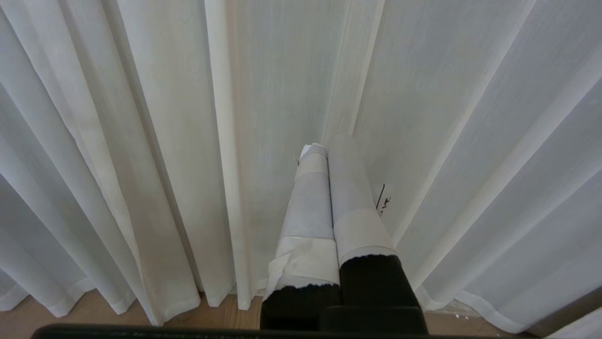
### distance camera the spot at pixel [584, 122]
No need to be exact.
~510 millimetres

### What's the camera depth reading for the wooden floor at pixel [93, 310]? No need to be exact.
~944 millimetres

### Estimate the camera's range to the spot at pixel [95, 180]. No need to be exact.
~550 millimetres

